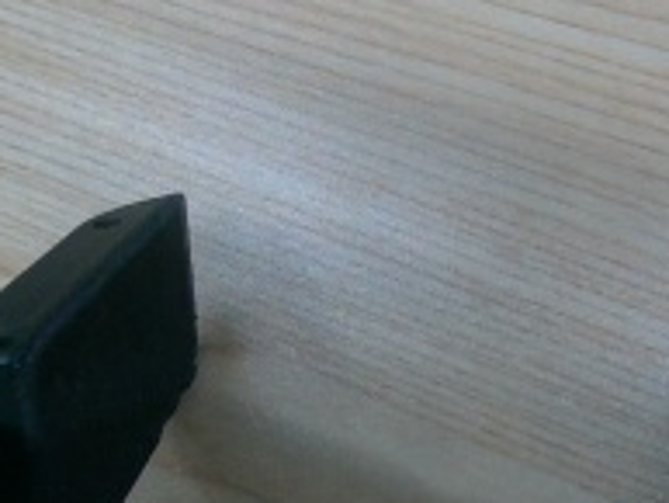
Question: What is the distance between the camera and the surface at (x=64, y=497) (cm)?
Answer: 6.8

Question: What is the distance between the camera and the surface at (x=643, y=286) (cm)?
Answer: 10.1

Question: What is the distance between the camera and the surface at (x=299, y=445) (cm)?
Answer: 9.8

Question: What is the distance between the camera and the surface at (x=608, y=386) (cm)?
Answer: 9.6

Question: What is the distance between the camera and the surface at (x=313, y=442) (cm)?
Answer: 9.8

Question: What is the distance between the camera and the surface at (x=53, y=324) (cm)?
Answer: 6.6

